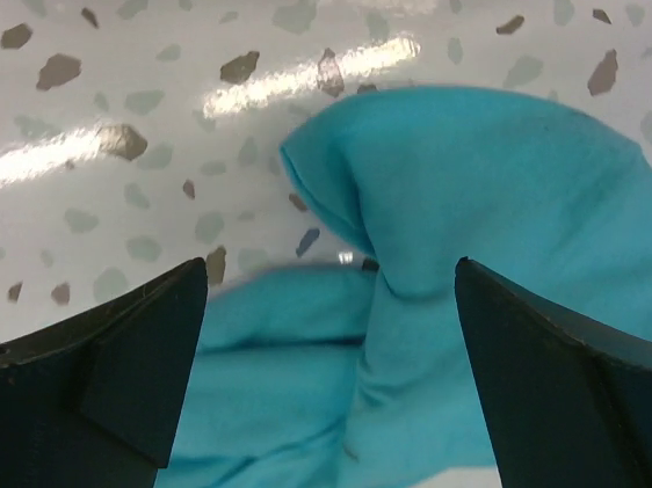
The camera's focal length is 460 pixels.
Prompt: tool tip to the teal fabric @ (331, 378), distance please
Tell me briefly.
Response: Distance from the fingertips to the teal fabric: 8.5 cm.

